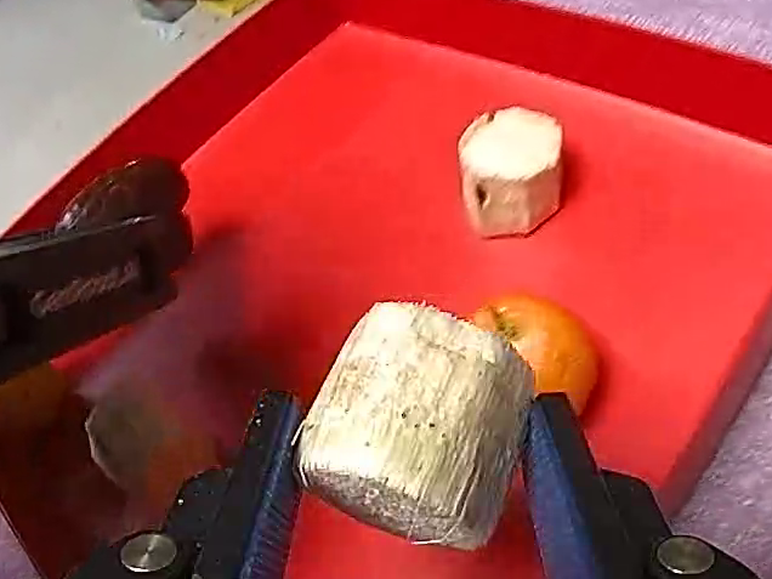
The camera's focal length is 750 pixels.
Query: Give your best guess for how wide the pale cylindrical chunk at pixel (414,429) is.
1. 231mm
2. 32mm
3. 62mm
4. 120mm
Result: 2
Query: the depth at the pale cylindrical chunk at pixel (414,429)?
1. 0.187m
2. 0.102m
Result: 2
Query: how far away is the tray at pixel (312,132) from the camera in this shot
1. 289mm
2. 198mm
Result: 1
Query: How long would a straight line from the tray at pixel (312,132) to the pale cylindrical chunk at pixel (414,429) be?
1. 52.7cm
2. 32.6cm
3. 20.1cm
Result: 3
